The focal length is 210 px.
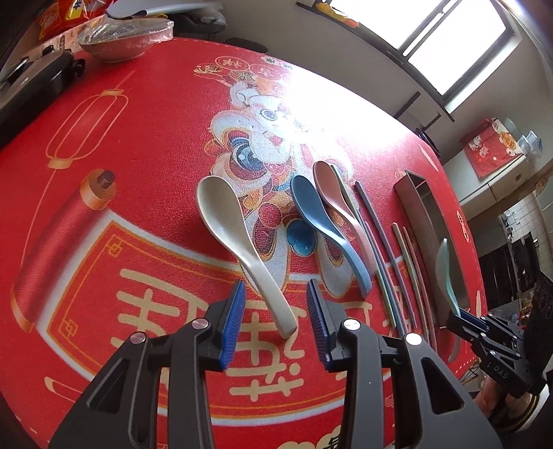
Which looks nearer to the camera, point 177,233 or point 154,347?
point 154,347

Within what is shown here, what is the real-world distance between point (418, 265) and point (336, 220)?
0.162 metres

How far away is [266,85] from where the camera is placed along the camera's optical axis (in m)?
0.325

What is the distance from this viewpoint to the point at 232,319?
0.084 m

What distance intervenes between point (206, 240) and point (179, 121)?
155 millimetres

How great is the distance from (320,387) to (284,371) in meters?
0.041

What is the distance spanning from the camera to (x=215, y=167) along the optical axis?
205mm

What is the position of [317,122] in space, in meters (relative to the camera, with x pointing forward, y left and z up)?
(0.326, -0.073, 0.183)

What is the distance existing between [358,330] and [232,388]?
116mm

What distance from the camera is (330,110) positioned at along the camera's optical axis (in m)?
0.376

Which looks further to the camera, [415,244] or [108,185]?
[415,244]

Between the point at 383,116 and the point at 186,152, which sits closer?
the point at 186,152

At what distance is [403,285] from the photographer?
0.236m

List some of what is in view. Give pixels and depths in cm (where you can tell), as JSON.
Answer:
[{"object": "pink spoon", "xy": [328, 183], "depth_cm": 24.0}, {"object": "black appliance", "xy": [31, 83]}, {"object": "holder", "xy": [420, 203], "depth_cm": 28.8}, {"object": "white spoon", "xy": [224, 214], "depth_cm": 17.2}, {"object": "film-covered bowl", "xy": [124, 38]}, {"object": "blue spoon", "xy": [311, 200], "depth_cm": 21.5}]

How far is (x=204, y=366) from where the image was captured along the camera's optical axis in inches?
2.42

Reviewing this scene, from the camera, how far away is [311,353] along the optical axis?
0.162 meters

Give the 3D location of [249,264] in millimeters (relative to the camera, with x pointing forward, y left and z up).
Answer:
(161, 19, -27)

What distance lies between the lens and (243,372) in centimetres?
13.5
